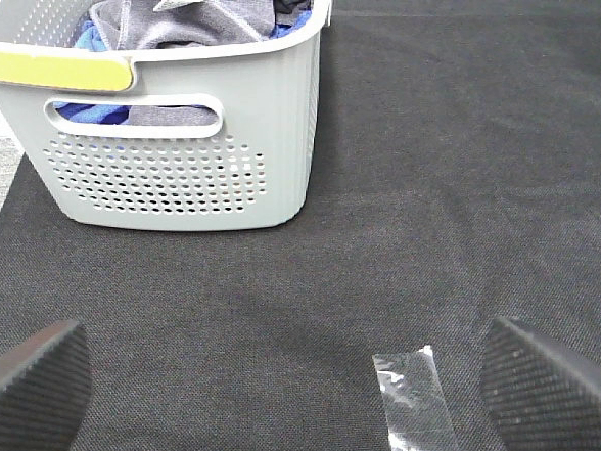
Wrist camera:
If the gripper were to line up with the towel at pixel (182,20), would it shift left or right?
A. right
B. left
B. left
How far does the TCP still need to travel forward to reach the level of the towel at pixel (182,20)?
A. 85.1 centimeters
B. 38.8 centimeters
B. 38.8 centimeters
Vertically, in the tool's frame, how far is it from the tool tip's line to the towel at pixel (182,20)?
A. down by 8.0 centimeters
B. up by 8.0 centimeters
B. up by 8.0 centimeters
